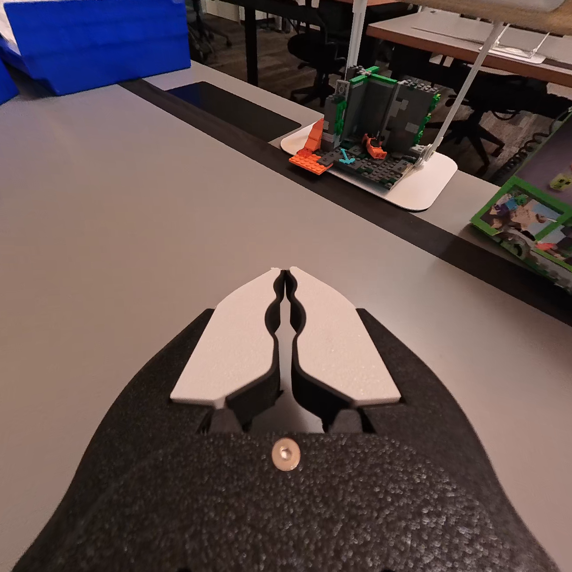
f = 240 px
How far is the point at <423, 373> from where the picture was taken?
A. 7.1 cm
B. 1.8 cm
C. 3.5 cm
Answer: A
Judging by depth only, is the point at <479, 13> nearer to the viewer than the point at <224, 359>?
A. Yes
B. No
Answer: B
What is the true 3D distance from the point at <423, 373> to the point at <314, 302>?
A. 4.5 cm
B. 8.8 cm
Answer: A
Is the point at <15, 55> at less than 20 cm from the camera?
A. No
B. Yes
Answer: A
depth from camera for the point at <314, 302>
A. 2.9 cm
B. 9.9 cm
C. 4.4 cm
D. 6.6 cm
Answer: B
